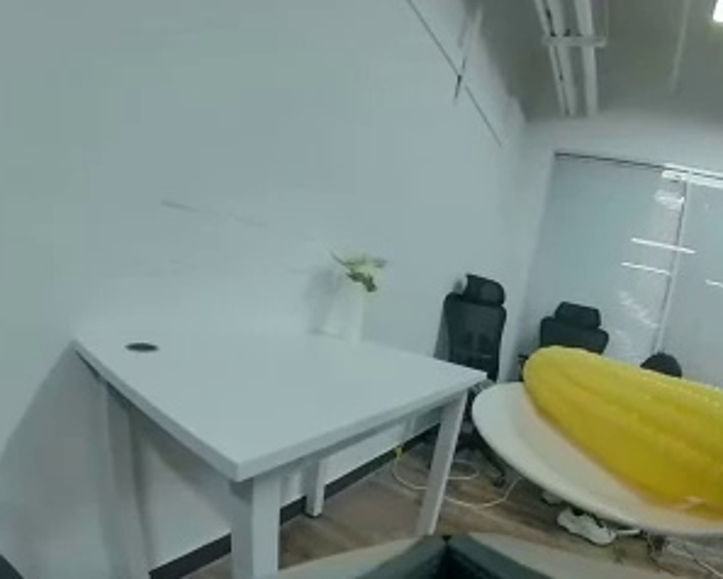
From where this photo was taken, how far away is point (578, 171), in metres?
2.79 m.
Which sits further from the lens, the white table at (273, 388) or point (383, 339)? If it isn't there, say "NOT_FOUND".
Point (383, 339).
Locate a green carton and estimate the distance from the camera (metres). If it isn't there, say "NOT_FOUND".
NOT_FOUND
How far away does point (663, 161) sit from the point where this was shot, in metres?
2.36 m.
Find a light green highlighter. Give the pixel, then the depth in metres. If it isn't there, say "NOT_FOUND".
NOT_FOUND
